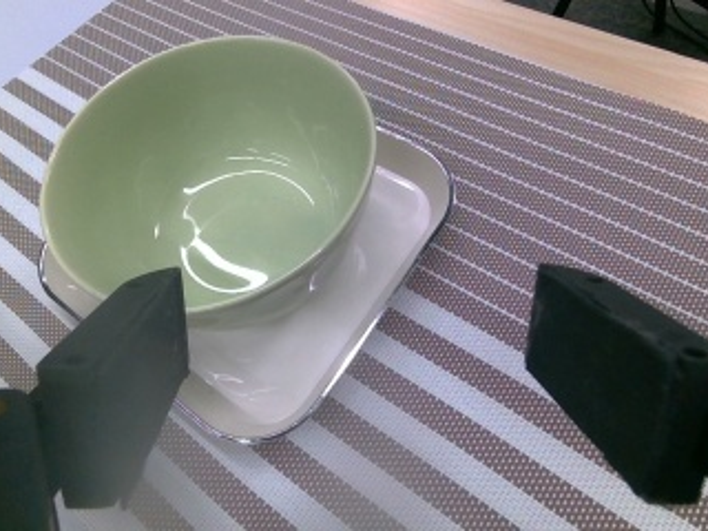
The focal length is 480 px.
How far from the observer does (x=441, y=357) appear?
0.647 ft

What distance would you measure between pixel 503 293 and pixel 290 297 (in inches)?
3.77

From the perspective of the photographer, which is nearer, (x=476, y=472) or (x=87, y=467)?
(x=87, y=467)

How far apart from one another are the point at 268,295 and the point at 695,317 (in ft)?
0.559

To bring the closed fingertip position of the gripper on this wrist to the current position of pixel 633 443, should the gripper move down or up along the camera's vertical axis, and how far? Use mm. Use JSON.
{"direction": "down", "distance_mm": 21}

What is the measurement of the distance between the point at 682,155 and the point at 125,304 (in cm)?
25.5

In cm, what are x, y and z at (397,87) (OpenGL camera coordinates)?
(2.4, 9.9, -26.9)

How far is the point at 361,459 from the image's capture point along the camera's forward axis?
18.1 cm

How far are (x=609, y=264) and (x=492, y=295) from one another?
5.2 cm

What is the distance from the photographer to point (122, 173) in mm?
196

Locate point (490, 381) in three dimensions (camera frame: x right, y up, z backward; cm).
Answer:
(5.2, -4.5, -19.2)

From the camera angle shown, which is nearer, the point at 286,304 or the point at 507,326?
the point at 286,304

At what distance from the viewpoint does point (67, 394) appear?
0.061 m

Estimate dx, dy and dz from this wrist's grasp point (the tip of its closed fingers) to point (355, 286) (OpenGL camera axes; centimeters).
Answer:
(0.0, -0.3, -9.9)

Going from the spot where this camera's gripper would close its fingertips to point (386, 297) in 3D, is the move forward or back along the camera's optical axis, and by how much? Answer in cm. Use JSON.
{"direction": "forward", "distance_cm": 8.3}

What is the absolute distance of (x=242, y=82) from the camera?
0.672 feet

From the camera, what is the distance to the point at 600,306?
0.084 meters

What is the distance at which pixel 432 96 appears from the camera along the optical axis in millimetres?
264

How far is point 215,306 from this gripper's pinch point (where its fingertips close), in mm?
48

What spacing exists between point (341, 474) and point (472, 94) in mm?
201

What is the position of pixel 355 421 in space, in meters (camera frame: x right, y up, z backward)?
(0.000, -0.060, -0.187)

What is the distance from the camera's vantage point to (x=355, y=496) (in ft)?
0.574

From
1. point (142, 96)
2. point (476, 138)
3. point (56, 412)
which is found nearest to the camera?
point (56, 412)

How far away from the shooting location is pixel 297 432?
0.609 feet

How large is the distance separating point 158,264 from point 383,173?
11.5cm

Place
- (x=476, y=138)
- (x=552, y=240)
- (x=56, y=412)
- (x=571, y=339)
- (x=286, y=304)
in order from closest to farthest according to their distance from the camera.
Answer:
(x=56, y=412)
(x=571, y=339)
(x=286, y=304)
(x=552, y=240)
(x=476, y=138)

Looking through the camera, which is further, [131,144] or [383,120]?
[383,120]
